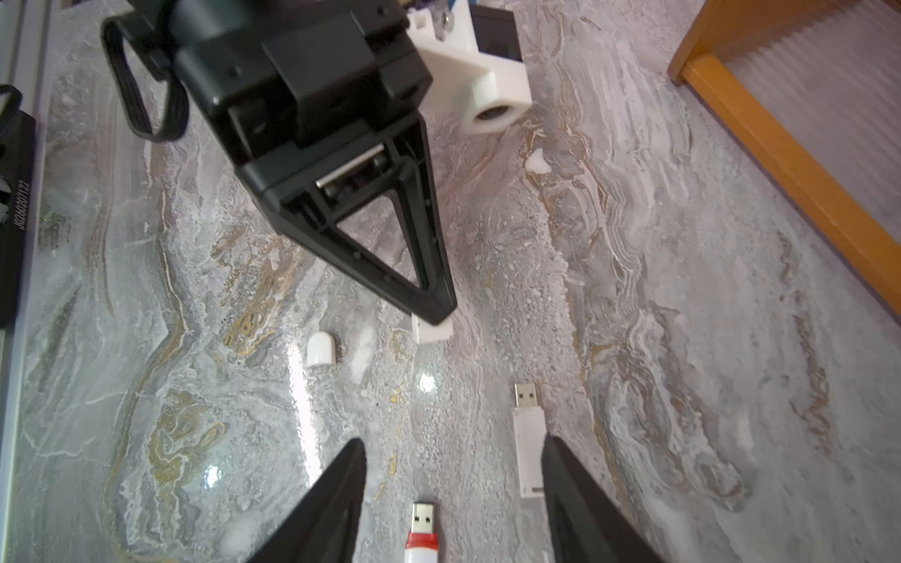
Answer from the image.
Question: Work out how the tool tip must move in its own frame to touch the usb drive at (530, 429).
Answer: Right by 4.3 centimeters, down by 6.2 centimeters, forward by 6.0 centimeters.

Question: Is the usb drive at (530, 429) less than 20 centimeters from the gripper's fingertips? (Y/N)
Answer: Y.

